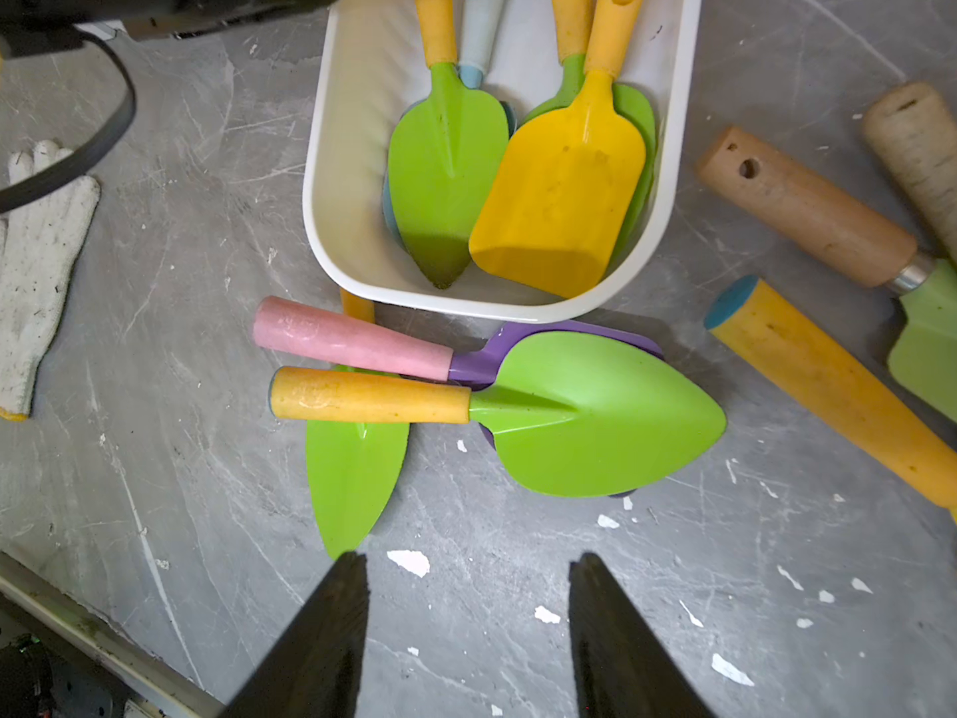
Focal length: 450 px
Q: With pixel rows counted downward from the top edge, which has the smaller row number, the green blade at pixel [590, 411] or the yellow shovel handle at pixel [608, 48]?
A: the yellow shovel handle
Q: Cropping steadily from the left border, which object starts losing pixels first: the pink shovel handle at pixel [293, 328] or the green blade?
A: the pink shovel handle
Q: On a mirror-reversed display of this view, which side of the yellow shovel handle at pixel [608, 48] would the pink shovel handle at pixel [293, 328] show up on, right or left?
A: right
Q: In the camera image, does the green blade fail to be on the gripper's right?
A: no
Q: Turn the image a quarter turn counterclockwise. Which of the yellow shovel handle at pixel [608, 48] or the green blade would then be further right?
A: the green blade
